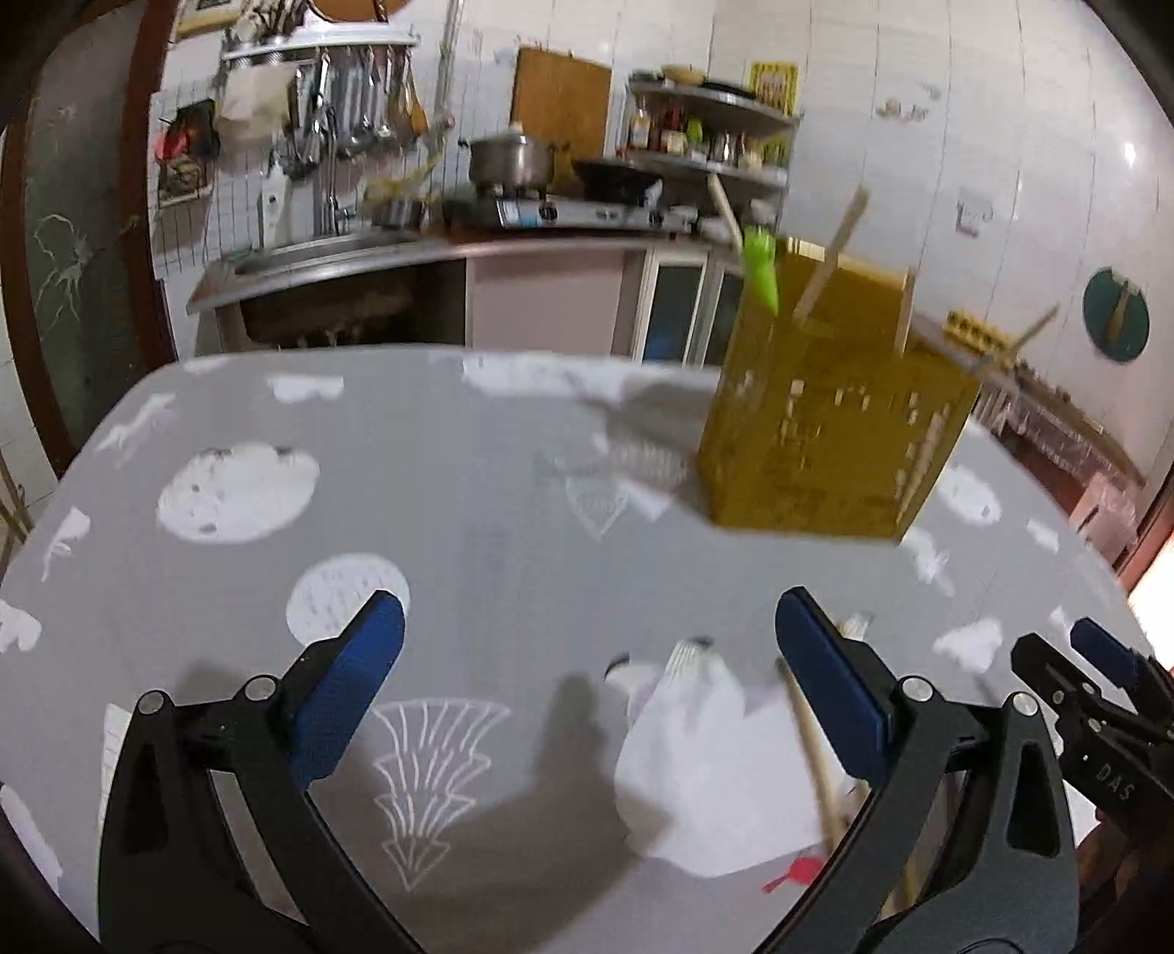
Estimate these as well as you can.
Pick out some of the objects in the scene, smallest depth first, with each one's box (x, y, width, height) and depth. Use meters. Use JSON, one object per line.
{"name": "wooden stick", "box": [781, 666, 64, 190], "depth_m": 0.161}
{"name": "yellow box", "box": [698, 240, 282, 300], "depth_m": 0.220}
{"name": "bright green object", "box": [743, 226, 36, 89], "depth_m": 0.225}
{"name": "metal sink", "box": [233, 229, 186, 46], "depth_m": 0.857}
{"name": "gas stove", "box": [442, 196, 254, 38], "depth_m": 0.999}
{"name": "silver cooking pot", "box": [458, 126, 97, 65], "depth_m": 1.008}
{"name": "wooden cutting board", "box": [511, 47, 100, 145], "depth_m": 1.282}
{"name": "corner shelf", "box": [628, 81, 174, 58], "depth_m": 1.423}
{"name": "corner shelf", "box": [625, 149, 163, 43], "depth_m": 1.533}

